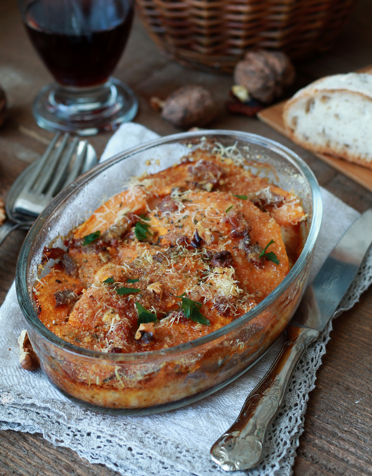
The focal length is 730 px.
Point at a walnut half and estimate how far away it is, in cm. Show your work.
Location: (27, 352)
Endpoints: (21, 331), (32, 370)
Span in the image = √((32 - 21)² + (370 - 331)²) = 41 px
True span ≈ 2.1 cm
Depth = focal length × true span / span in the image = 730 × 2.1 / 41 = 37.4 cm
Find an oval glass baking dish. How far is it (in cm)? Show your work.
Location: (191, 356)
Endpoints: (75, 399), (282, 147)
Span in the image = √((282 - 75)² + (399 - 147)²) = 326 px
True span ≈ 16.2 cm
Depth = focal length × true span / span in the image = 730 × 16.2 / 326 = 36.3 cm
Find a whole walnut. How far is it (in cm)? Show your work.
Location: (264, 74)
Endpoints: (234, 74), (295, 74)
Span in the image = 295 - 234 = 61 px
True span ≈ 4.8 cm
Depth = focal length × true span / span in the image = 730 × 4.8 / 61 = 57.4 cm
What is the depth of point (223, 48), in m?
0.601
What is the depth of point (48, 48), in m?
0.536
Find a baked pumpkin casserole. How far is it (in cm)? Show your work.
Location: (170, 278)
Endpoints: (51, 377), (280, 189)
Span in the image = √((280 - 51)² + (377 - 189)²) = 296 px
True span ≈ 15.6 cm
Depth = focal length × true span / span in the image = 730 × 15.6 / 296 = 38.5 cm
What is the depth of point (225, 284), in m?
0.367
